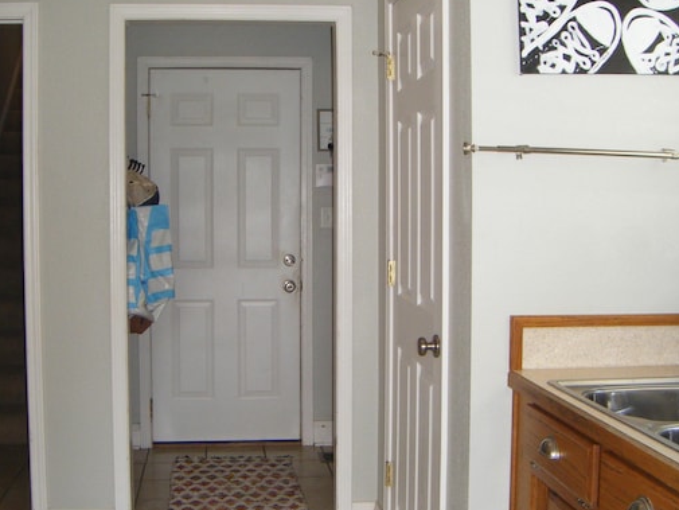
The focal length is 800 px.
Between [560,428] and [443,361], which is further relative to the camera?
[443,361]

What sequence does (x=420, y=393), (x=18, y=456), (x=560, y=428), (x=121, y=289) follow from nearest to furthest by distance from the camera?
(x=560, y=428)
(x=420, y=393)
(x=121, y=289)
(x=18, y=456)

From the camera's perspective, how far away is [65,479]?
312 centimetres

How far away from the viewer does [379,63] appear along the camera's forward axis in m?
3.16

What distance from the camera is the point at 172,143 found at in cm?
432

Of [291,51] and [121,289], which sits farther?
[291,51]

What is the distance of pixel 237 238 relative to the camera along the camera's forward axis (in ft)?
14.4

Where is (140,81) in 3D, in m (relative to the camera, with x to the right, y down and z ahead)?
(-1.07, -0.94, 4.29)

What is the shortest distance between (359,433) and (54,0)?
6.80ft

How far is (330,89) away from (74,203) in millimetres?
1787

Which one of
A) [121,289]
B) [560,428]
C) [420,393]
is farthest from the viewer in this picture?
[121,289]

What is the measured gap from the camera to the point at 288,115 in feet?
14.3

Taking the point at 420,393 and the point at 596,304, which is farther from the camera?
the point at 420,393

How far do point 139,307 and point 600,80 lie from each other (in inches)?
83.0

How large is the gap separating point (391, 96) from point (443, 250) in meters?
0.91

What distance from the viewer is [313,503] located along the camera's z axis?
3.58 meters

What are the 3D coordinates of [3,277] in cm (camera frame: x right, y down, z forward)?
(-223, 15, 525)

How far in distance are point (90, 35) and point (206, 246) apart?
1563 millimetres

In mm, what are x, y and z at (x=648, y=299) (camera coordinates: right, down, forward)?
(816, 117, 2125)

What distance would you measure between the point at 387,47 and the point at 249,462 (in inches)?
89.9

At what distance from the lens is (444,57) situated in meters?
2.19

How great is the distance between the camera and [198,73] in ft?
14.2

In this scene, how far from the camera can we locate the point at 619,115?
2.08 metres
